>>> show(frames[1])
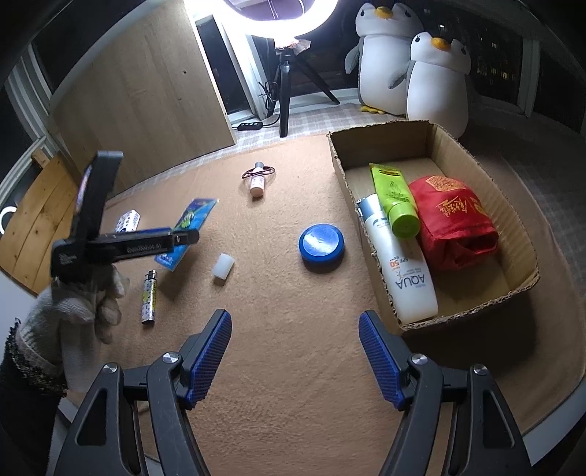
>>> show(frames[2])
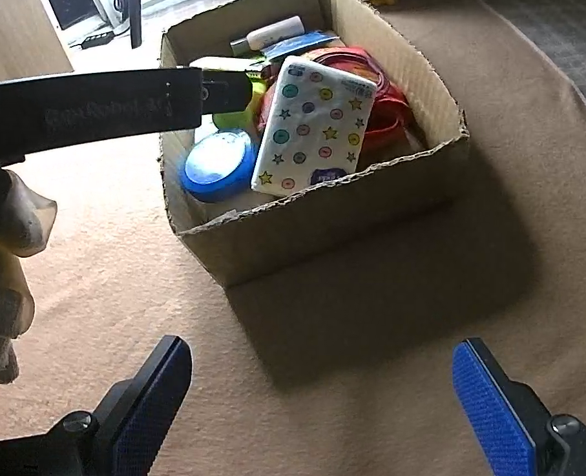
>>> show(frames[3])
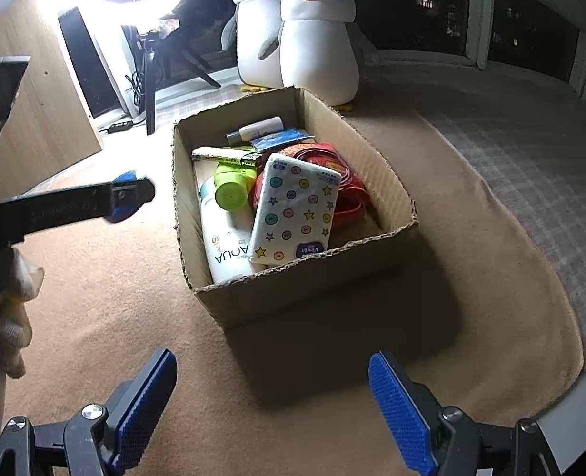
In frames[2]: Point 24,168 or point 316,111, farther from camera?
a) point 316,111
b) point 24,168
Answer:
b
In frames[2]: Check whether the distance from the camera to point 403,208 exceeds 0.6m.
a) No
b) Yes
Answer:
a
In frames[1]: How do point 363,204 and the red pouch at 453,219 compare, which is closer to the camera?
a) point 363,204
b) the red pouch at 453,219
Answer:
b
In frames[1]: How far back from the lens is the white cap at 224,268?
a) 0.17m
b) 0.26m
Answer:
b
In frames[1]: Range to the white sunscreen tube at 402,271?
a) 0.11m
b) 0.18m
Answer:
b
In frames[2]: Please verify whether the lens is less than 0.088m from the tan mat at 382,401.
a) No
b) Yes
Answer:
a
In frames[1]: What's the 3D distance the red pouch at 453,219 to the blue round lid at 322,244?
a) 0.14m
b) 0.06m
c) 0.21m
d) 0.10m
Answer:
a
